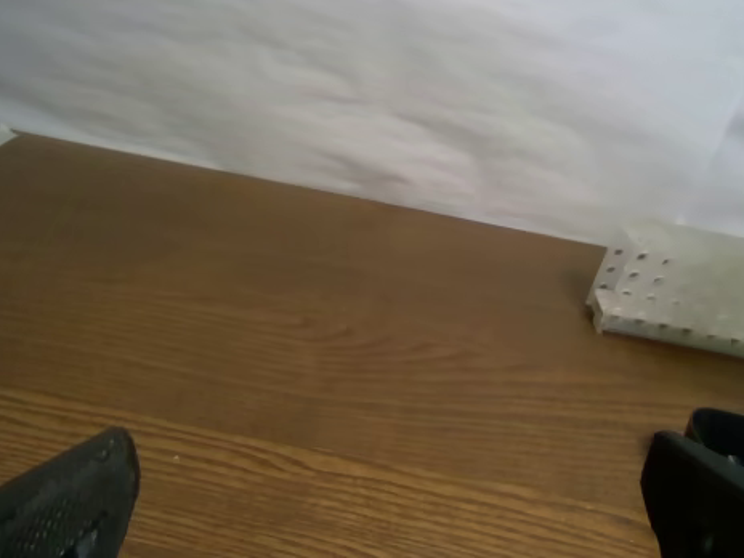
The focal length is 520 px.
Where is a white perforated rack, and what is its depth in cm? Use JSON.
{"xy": [698, 287], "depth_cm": 45.2}
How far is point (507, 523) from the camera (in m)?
0.29
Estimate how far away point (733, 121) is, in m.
0.56
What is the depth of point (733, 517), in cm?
6.9
